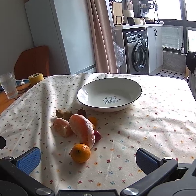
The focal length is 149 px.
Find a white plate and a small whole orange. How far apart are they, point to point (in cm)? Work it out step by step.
White plate: pixel (137, 87), depth ≈ 46.5 cm
Small whole orange: pixel (81, 153), depth ≈ 28.6 cm
Difference in the image plane ≈ 24.0 cm
Depth difference = 46.5 - 28.6 = 17.9 cm
Distance = √(difference in the image plane² + depth difference²) = √(24.0² + 17.9²) = 29.9 cm
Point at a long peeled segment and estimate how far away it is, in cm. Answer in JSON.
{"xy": [83, 130], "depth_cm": 32.9}
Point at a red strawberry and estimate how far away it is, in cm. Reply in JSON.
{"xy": [97, 135], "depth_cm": 33.8}
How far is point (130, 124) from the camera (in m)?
0.371
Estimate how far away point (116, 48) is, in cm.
156.4
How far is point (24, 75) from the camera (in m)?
1.363
